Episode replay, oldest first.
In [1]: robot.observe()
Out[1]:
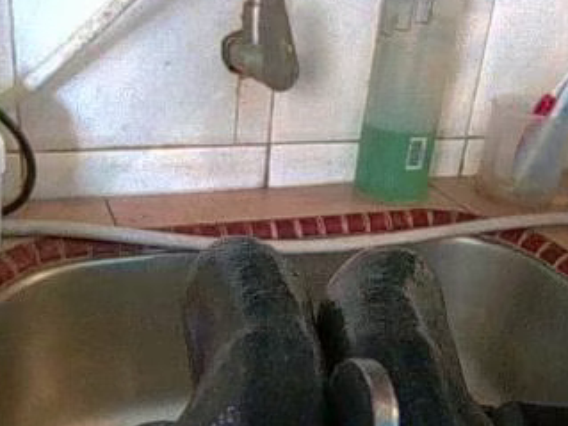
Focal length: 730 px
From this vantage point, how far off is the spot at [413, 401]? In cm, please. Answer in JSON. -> {"result_cm": 6.7}
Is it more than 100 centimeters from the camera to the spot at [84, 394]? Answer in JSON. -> {"result": false}
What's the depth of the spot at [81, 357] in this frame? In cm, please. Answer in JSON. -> {"result_cm": 47.6}
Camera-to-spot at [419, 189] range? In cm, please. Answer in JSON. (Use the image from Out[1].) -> {"result_cm": 60.1}
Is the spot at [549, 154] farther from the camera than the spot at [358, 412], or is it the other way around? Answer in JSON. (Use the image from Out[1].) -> {"result": "spot at [549, 154]"}
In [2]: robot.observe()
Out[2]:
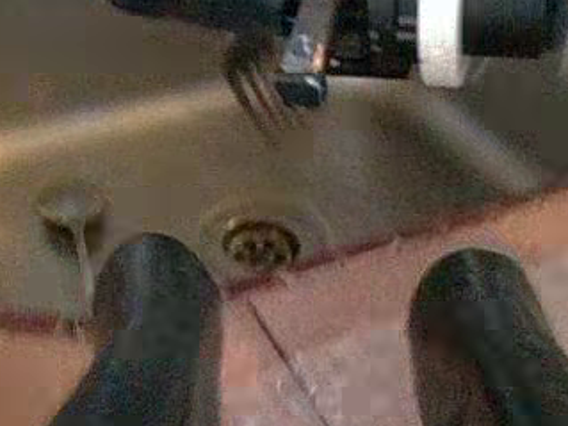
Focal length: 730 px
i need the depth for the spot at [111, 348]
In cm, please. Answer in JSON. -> {"result_cm": 7.6}
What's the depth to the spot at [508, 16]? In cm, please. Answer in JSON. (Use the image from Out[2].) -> {"result_cm": 20.3}
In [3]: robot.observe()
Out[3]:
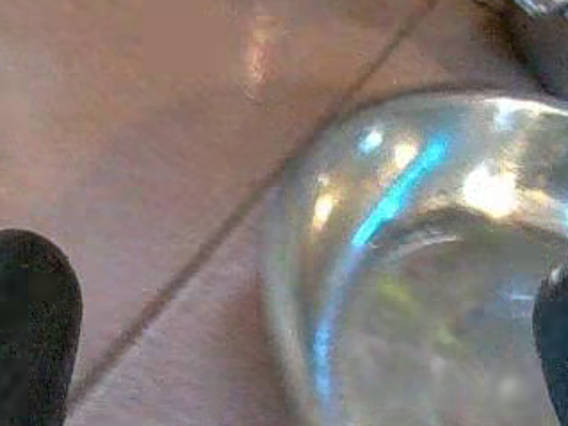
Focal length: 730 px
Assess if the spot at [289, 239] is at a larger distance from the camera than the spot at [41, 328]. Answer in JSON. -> {"result": true}
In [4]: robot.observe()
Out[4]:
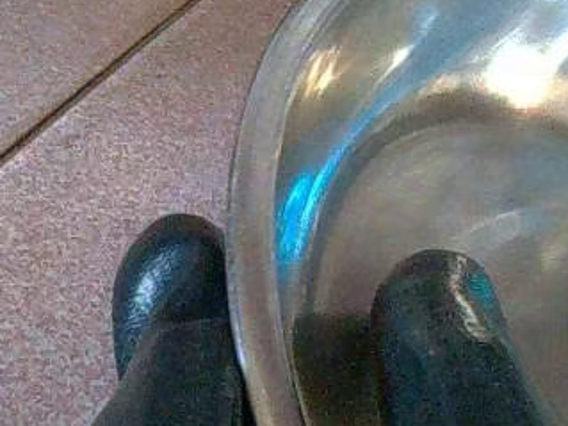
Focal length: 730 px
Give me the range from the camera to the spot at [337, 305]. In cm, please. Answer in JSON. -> {"result_cm": 11.8}
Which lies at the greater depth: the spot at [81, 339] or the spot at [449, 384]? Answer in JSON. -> {"result": "spot at [81, 339]"}
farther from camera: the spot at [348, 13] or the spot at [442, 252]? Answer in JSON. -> {"result": "spot at [348, 13]"}
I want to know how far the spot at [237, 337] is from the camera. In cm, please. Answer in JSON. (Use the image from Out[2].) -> {"result_cm": 18.5}
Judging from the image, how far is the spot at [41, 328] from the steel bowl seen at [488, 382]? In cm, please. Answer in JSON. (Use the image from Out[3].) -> {"result_cm": 11.1}
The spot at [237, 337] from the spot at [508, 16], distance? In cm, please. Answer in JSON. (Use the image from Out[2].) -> {"result_cm": 11.5}
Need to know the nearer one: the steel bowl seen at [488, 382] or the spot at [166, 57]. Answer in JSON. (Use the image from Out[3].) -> {"result": "steel bowl seen at [488, 382]"}
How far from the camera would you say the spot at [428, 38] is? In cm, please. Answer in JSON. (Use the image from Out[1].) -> {"result_cm": 55.3}
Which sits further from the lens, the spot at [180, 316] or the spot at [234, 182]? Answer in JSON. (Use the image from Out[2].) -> {"result": "spot at [234, 182]"}
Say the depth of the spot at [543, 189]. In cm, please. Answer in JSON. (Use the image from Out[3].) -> {"result_cm": 19.6}
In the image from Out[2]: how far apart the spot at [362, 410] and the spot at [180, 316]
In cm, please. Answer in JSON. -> {"result_cm": 9.8}
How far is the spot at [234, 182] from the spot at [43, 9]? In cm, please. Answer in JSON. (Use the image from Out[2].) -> {"result_cm": 16.4}
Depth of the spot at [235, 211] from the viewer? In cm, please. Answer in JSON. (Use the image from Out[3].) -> {"result_cm": 17.7}
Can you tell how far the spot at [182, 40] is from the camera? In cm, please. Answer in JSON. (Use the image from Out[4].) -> {"result_cm": 14.7}
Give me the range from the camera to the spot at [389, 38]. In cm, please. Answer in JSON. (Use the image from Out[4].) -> {"result_cm": 13.7}
